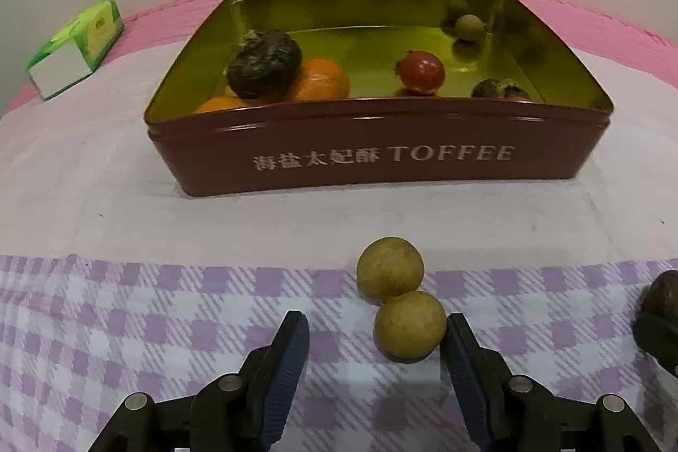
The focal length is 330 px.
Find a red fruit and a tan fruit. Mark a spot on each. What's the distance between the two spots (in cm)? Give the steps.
Red fruit: pixel (421, 74), depth ≈ 18.0 cm
Tan fruit: pixel (412, 321), depth ≈ 10.7 cm
Difference across the image ≈ 12.5 cm
Depth difference = 18.0 − 10.7 = 7.3 cm
Straight-line distance = √(difference across the image² + depth difference²) = √(12.5² + 7.3²) = 14.5 cm
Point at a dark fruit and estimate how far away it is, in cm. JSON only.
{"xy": [266, 64], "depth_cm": 12.5}
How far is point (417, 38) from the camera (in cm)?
24.0
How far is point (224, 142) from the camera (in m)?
0.128
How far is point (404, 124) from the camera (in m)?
0.130
